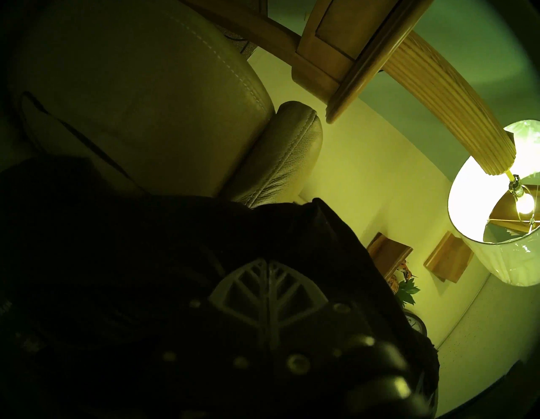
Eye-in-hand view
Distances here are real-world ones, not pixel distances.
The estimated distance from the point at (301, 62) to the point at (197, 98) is 30.4cm.
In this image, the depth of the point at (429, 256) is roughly 129.9cm.
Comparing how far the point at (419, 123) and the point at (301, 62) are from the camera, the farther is the point at (419, 123).
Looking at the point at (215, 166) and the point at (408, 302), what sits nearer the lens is the point at (215, 166).
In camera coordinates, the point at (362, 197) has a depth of 126.0cm.
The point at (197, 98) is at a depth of 12.4cm.
